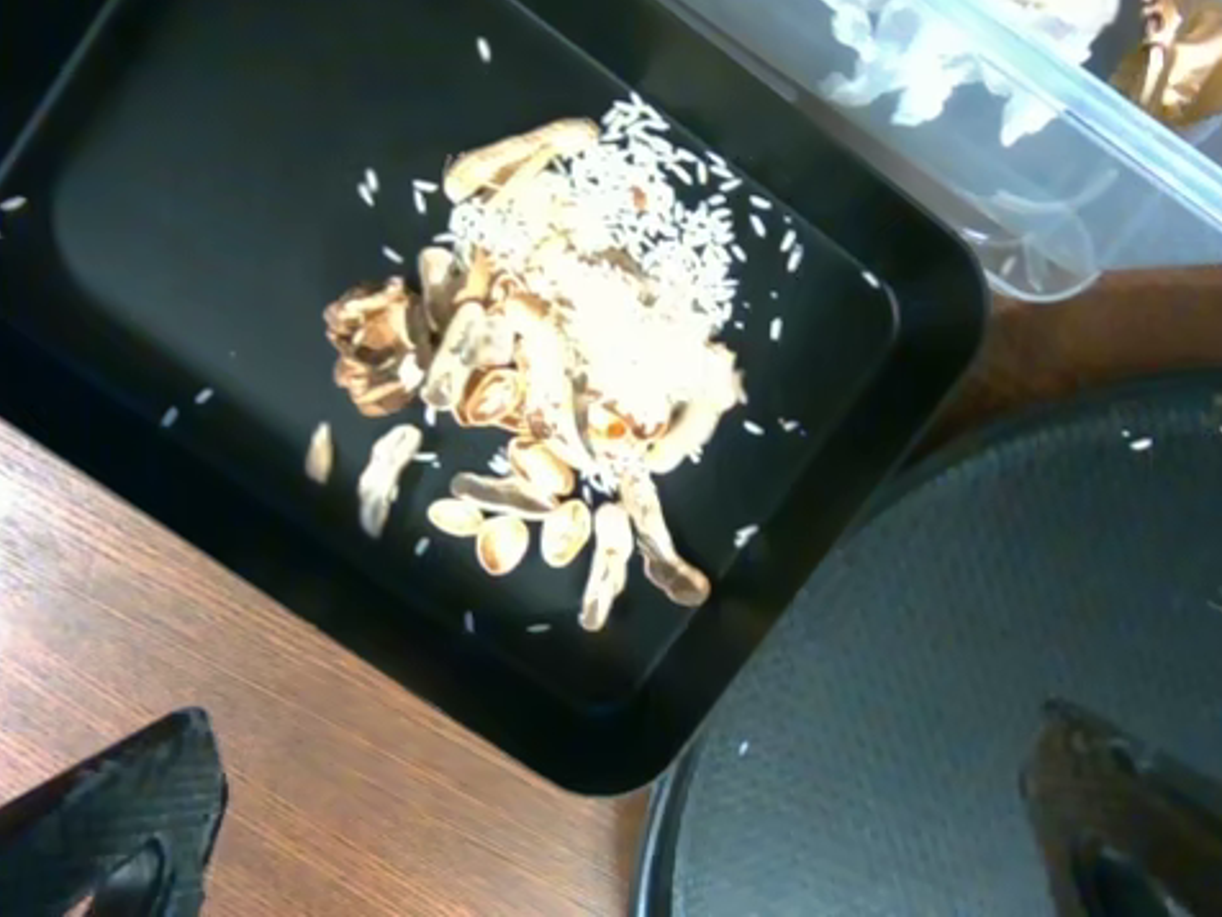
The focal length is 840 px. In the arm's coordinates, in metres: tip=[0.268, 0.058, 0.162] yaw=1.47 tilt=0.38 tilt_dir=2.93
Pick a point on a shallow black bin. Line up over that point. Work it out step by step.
Shallow black bin: pixel (65, 276)
Where the gripper would land: (602, 523)
Gap right in the picture ≈ -0.165 m
Gap up in the picture ≈ 0.074 m
Picture right, in the arm's axes = (cos(yaw), sin(yaw)) = (cos(1.47), sin(1.47)) = (0.101, 0.995)
Picture up, in the arm's axes = (-sin(yaw), cos(yaw)) = (-0.995, 0.101)
Move = gap right × picture right + gap up × picture up = -0.165 × (0.101, 0.995) + 0.074 × (-0.995, 0.101) = (-0.090, -0.157) m
New position = tip + move = (0.268, 0.058) + (-0.090, -0.157) = (0.178, -0.099) m
Length of the move = √((-0.090)² + (-0.157)²) = 0.181 m
Already lined up (within 0.02 m)? 0.181 ≥ 0.02, so no
